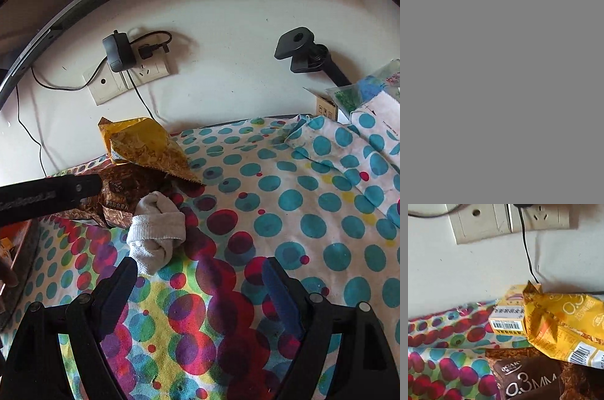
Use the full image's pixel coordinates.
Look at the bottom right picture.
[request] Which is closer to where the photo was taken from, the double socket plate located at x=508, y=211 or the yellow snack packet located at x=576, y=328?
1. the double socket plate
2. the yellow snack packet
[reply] 2.
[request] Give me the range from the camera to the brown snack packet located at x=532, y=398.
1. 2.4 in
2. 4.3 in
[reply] 2.
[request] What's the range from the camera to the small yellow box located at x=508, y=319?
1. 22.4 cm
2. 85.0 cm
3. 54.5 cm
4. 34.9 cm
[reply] 1.
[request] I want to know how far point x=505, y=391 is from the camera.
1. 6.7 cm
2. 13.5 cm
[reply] 2.
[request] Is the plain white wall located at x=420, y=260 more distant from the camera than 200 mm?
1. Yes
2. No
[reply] 1.
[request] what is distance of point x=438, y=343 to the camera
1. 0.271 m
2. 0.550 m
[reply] 1.
